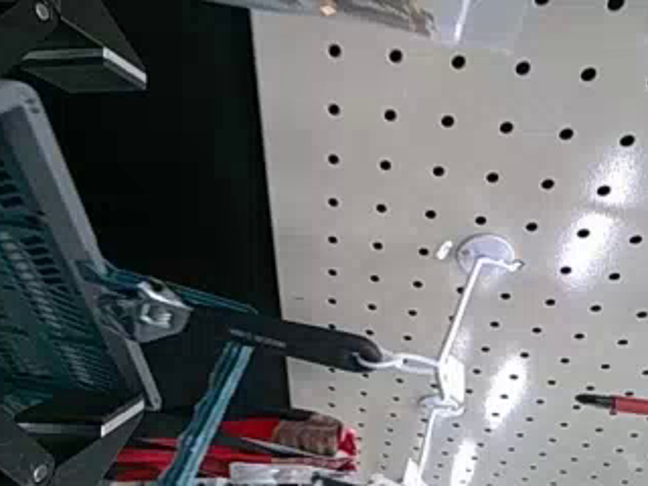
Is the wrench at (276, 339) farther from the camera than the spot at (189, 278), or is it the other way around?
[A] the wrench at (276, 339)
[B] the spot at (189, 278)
[B] the spot at (189, 278)
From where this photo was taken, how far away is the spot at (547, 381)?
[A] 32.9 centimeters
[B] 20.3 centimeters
[A] 32.9 centimeters
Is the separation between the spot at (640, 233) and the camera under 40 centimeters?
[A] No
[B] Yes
[B] Yes
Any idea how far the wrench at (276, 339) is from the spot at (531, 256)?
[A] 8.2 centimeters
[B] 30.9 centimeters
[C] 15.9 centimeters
[C] 15.9 centimeters
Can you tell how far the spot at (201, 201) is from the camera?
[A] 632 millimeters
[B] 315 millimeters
[B] 315 millimeters
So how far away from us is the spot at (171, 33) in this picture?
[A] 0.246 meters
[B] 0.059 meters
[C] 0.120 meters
[A] 0.246 meters
